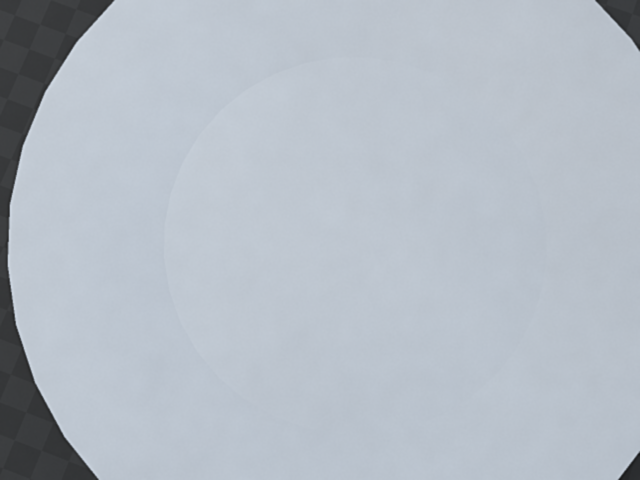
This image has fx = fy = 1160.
Question: Now find how far point (536,434) is from the plate near (337,241). Report lengths in cm. Answer in JSON.
Answer: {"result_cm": 8.6}

Question: Checking: how far is the plate near (337,241) from my camera right now? Report lengths in cm. Answer in JSON.
Answer: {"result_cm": 37.2}

Question: Give me the range from the camera to point (585,237). Report lengths in cm. Answer in JSON.
Answer: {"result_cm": 36.8}

Question: what is distance of point (536,434) to the camera
Report lengths in cm. Answer in JSON.
Answer: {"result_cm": 35.4}

Question: Depth estimate for point (491,439), please. Report lengths in cm. Answer in JSON.
Answer: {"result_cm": 35.6}

Question: Guess how far point (89,188) is from the lens. Report lengths in cm. Answer in JSON.
Answer: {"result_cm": 36.6}

Question: Could you estimate how far point (87,395) is from the camera? Report lengths in cm. Answer in JSON.
Answer: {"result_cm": 35.1}

